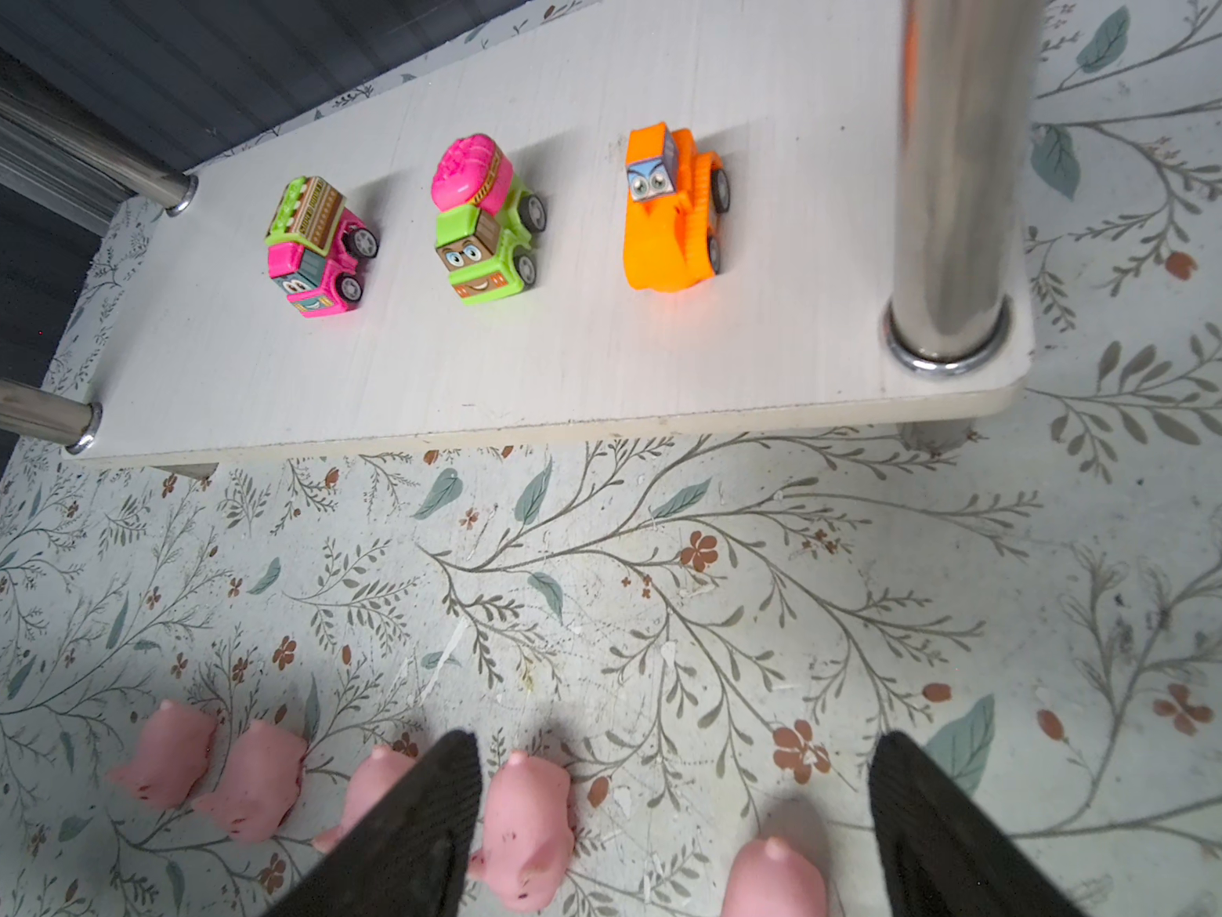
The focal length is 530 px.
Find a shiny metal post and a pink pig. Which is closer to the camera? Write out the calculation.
Shiny metal post: pixel (63, 416), depth: about 29.9 cm
Pink pig: pixel (251, 801), depth: about 23.8 cm
Depths: 23.8 < 29.9
Closer to the camera: pink pig
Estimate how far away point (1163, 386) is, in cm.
17.2
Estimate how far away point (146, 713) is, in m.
0.318
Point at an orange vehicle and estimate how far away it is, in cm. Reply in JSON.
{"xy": [679, 181], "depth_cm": 15.9}
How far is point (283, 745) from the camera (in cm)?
25.2
